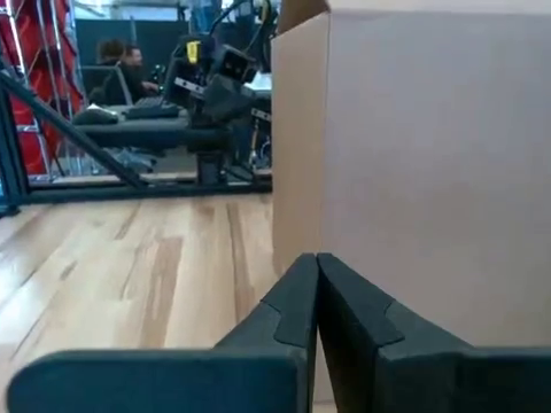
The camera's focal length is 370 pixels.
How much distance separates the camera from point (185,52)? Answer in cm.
57.8
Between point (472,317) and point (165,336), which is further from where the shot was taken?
point (165,336)
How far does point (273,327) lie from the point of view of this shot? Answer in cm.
6.3
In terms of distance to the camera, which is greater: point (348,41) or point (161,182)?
point (161,182)
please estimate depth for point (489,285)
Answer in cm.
23.6
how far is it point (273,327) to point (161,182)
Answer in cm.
73.9
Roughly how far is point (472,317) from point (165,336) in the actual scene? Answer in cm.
25.7
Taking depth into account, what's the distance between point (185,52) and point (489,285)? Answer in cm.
52.6
